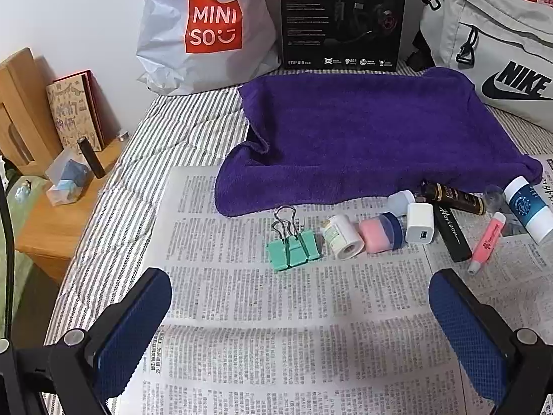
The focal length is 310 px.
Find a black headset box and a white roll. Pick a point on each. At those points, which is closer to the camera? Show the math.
Black headset box: at (343, 5), depth ≈ 44.0 cm
White roll: at (344, 236), depth ≈ 25.6 cm
Compare the depths: 25.6 < 44.0
Closer: white roll
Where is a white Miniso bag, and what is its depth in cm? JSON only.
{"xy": [201, 10], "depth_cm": 37.8}
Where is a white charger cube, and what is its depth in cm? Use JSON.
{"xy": [420, 224], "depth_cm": 26.1}
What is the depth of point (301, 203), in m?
0.313
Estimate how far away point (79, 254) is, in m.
0.271
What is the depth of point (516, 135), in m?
0.395
